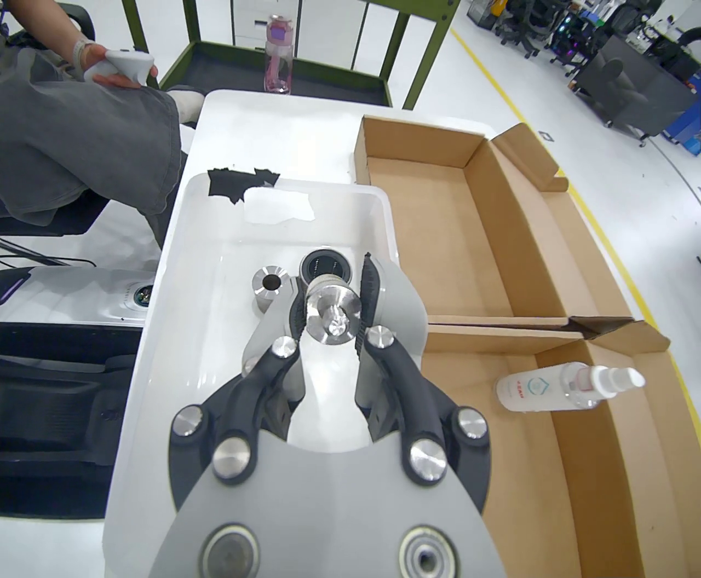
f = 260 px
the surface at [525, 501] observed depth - 24.4 cm
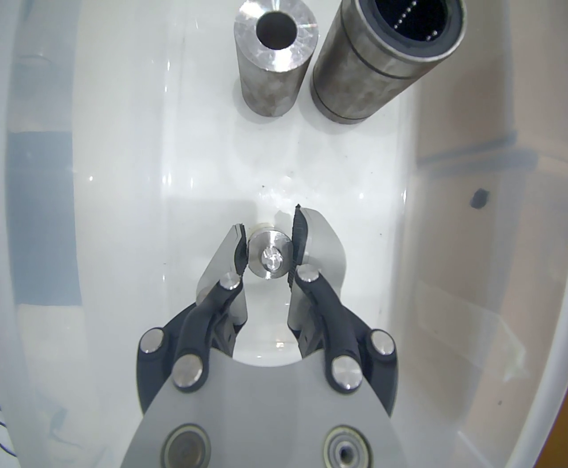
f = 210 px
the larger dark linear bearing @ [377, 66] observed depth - 8.4 cm
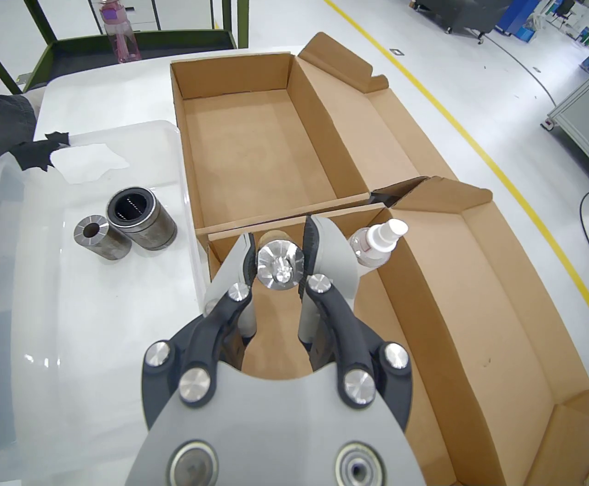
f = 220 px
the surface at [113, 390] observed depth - 21.7 cm
